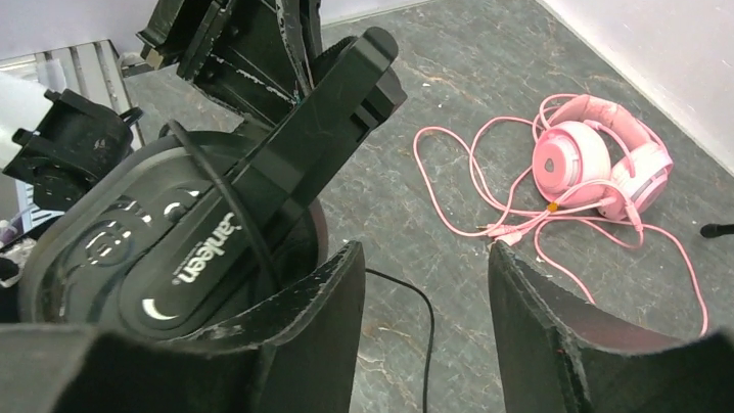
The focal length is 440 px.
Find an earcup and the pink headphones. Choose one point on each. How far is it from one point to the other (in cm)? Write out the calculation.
Earcup: at (642, 186), depth ≈ 49.3 cm
Pink headphones: at (569, 153), depth ≈ 50.4 cm
Gap in the image plane ≈ 8.7 cm
Depth gap = 50.4 - 49.3 = 1.1 cm
Distance = √(gap in the image plane² + depth gap²) = √(8.7² + 1.1²) = 8.8 cm
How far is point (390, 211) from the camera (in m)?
0.535
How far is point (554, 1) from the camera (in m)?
0.832
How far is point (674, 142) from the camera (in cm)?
66.6
